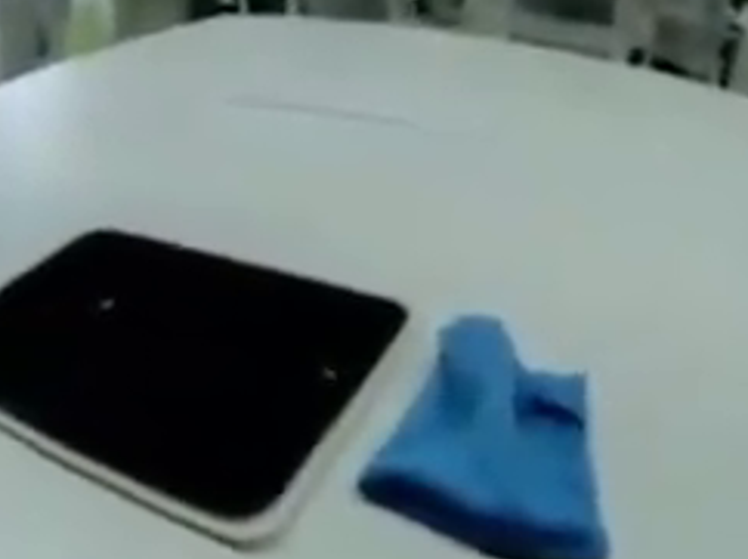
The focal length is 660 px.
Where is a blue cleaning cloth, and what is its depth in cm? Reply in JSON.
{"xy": [486, 461], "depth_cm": 23.5}
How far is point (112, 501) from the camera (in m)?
0.229
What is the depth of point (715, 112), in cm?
82.7
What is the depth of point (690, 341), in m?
0.343
